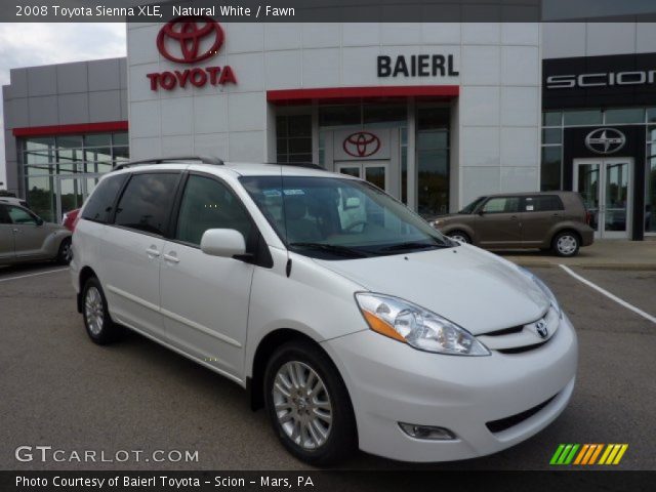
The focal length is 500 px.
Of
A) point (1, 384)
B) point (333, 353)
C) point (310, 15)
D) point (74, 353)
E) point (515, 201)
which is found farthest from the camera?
point (310, 15)

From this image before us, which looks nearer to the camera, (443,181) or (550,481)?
(550,481)

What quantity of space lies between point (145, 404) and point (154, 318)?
681 mm

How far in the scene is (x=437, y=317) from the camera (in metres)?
2.52

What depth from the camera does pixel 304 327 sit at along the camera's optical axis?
268cm

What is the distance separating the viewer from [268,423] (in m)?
3.34

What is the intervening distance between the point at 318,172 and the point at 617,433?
2.79m

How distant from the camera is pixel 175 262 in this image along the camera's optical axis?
146 inches

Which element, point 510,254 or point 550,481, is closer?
point 550,481

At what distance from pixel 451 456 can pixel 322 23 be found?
52.3 feet

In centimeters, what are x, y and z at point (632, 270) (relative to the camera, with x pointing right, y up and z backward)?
(639, -50, -1051)

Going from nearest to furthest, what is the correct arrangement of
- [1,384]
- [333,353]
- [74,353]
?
[333,353], [1,384], [74,353]

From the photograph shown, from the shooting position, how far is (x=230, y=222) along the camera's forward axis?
3.46 meters

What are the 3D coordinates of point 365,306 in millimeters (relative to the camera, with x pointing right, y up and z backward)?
(191, -311, -2557)

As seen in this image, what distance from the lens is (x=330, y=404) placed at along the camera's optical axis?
2.62 m

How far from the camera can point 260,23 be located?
16438 millimetres

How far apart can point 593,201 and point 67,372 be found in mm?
17601

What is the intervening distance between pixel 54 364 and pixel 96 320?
1.98ft

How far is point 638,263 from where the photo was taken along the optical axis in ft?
35.5

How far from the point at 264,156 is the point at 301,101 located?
2.29m

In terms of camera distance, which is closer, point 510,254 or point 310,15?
point 510,254

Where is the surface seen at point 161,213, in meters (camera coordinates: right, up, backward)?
(-1.35, 0.26, -4.07)

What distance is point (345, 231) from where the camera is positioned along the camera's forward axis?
349cm
